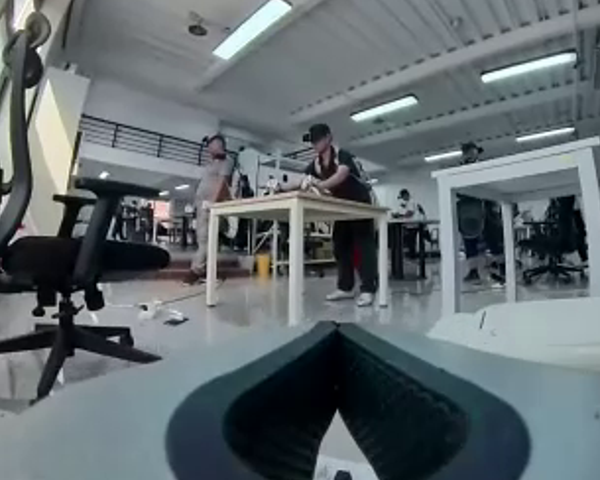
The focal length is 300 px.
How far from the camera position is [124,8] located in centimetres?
237.7

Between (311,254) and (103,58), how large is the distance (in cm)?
396.3

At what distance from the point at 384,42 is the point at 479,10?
114.1 cm

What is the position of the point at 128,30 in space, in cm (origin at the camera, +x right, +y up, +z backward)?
(-209.7, 233.7, -273.9)

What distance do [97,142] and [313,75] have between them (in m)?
3.439

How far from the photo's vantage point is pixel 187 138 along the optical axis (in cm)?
450.7

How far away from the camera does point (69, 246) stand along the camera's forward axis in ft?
2.422

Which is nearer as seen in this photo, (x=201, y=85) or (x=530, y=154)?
(x=530, y=154)

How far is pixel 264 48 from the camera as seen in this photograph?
3.167m

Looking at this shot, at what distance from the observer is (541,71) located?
115.65 inches

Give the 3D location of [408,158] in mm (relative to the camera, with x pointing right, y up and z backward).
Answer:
(2033, 1500, -5210)

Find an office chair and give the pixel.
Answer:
(54, 256)

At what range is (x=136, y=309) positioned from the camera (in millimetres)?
1848

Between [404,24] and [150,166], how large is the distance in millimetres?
4069

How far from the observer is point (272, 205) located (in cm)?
166.0

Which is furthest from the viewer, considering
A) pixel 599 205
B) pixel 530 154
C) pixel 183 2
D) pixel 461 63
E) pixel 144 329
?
pixel 461 63

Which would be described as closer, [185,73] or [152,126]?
[185,73]

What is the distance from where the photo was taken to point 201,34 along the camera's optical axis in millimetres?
2390
